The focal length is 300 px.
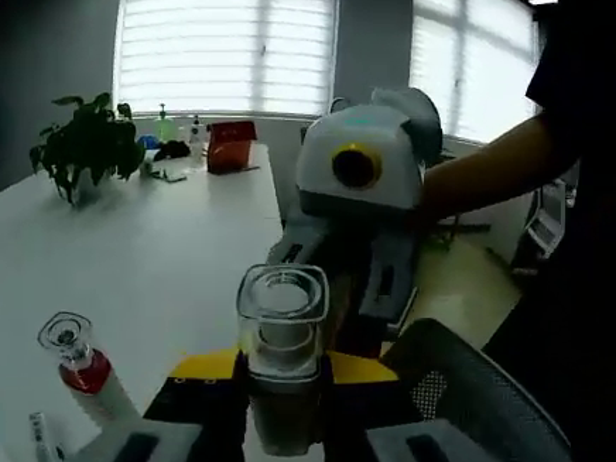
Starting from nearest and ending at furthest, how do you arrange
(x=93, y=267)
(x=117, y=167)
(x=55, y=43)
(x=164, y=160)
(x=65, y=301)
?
(x=65, y=301) < (x=93, y=267) < (x=117, y=167) < (x=164, y=160) < (x=55, y=43)

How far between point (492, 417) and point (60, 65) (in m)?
2.989

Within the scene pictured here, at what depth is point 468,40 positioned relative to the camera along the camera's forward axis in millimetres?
2176

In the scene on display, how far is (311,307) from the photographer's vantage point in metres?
0.101

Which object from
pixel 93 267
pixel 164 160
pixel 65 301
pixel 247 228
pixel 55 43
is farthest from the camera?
pixel 55 43

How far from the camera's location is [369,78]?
7.164 ft

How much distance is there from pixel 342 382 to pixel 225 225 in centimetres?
66.1

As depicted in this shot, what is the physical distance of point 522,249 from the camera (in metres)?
2.054

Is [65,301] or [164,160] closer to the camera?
[65,301]

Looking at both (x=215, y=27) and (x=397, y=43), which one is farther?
(x=397, y=43)

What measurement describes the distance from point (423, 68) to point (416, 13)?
21.03 inches

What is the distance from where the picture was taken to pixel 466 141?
2615 mm

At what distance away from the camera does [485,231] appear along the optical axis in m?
2.923

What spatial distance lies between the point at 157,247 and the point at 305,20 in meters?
2.225

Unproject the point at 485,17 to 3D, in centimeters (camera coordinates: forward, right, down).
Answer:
(208.0, 190.1, -214.5)

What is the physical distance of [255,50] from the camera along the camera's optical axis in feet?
6.552

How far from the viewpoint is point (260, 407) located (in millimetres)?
102

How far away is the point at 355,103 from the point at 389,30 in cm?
74.8

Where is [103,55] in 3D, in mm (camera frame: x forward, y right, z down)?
(1656, -1601, -1392)

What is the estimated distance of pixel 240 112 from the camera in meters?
2.159

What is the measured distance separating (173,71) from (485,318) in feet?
9.466

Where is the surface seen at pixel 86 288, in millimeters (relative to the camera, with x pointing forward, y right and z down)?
(410, -382, 107)

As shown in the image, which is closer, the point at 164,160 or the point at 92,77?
the point at 164,160
